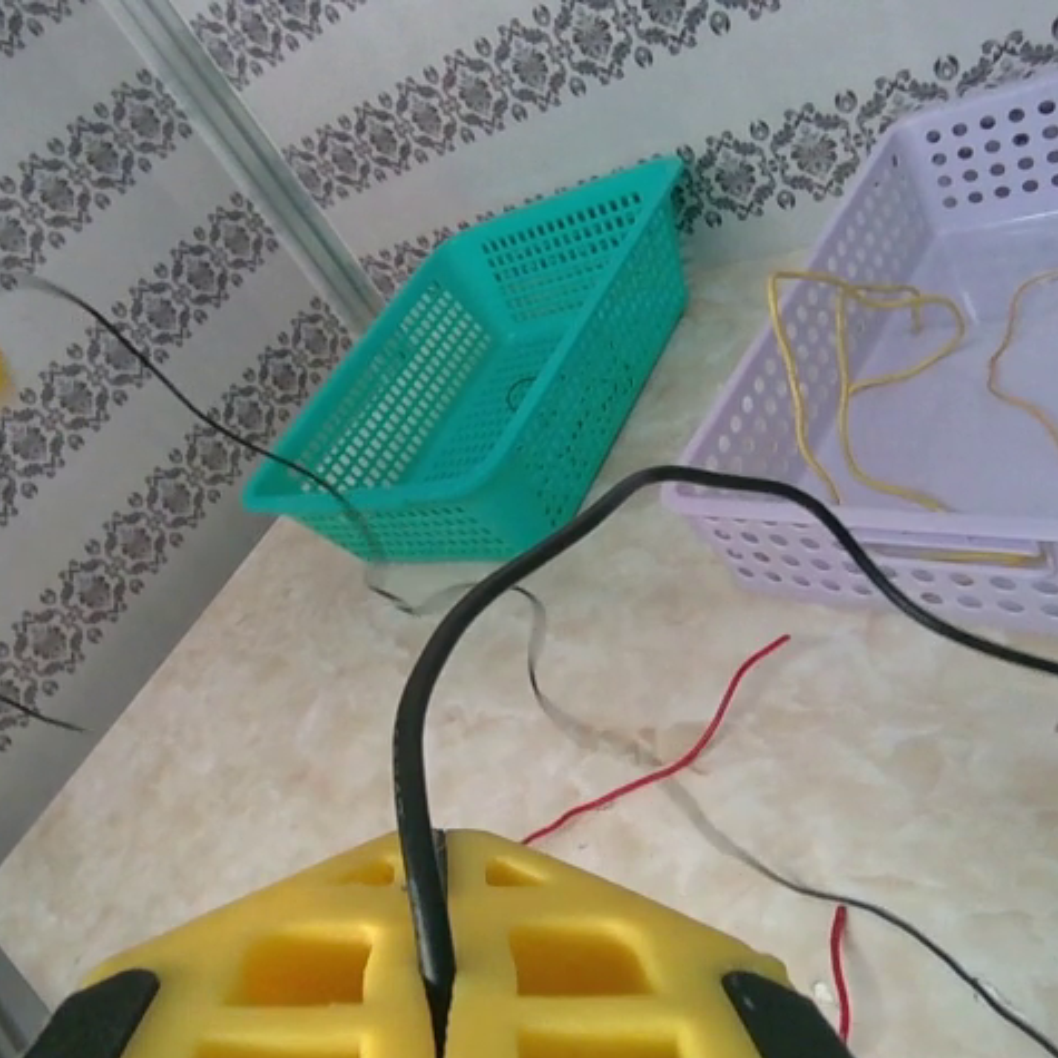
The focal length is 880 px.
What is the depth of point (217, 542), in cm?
89.2
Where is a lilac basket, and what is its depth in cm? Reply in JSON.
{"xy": [1001, 188], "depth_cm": 52.8}
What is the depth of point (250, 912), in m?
0.073
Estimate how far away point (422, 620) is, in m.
0.607
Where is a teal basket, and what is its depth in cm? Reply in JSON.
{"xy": [471, 417], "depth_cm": 76.4}
